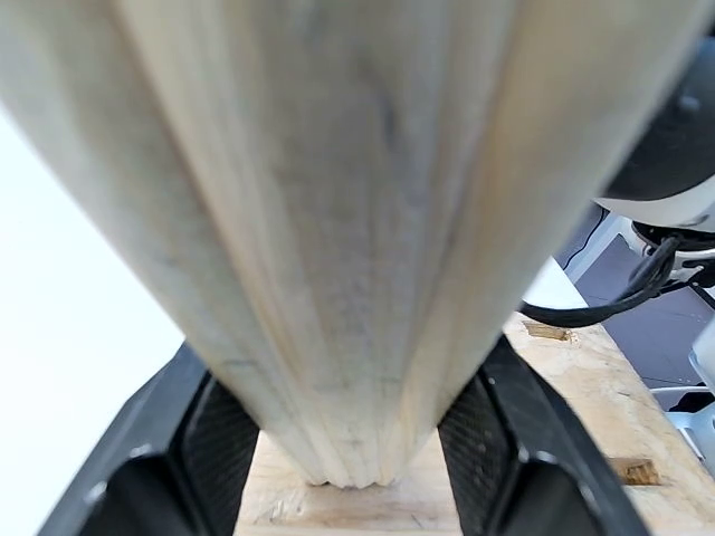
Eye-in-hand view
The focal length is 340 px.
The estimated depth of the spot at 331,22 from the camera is 8.9 centimetres.
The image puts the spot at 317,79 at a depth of 9.3 centimetres.
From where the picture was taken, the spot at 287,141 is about 9.8 centimetres away.
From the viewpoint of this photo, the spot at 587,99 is 10.0 centimetres away.
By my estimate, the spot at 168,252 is 11.7 centimetres from the camera.
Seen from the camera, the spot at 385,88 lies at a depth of 9.4 centimetres.
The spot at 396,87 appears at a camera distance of 9.4 centimetres.
